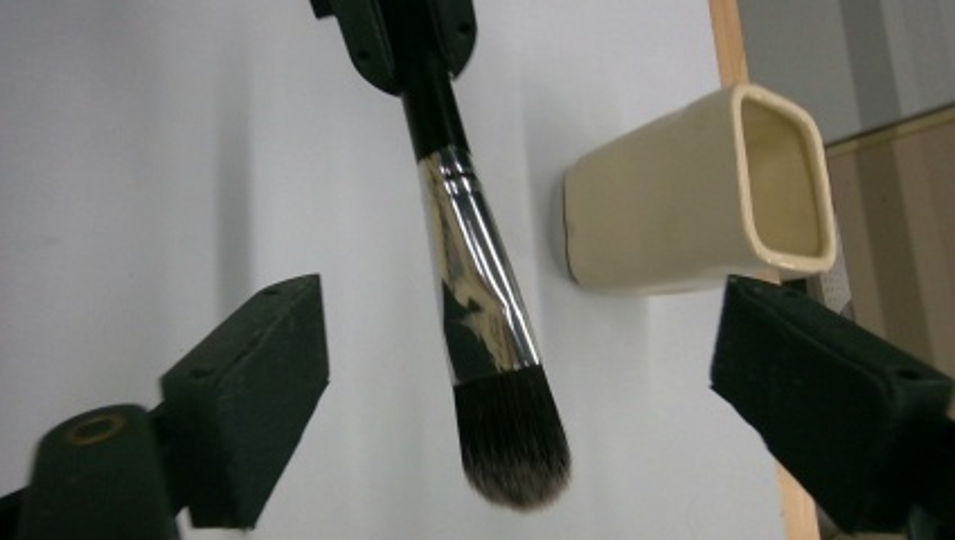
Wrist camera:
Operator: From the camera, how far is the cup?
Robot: 208 millimeters.
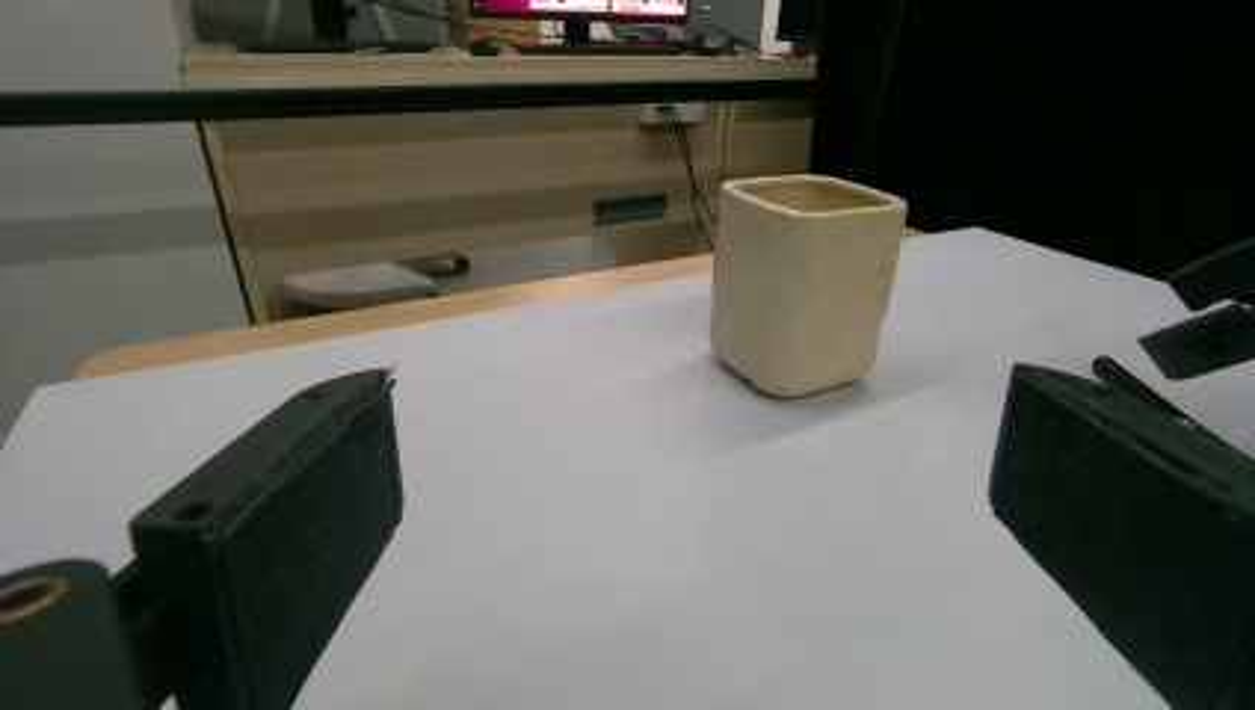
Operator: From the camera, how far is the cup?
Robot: 311 millimeters.
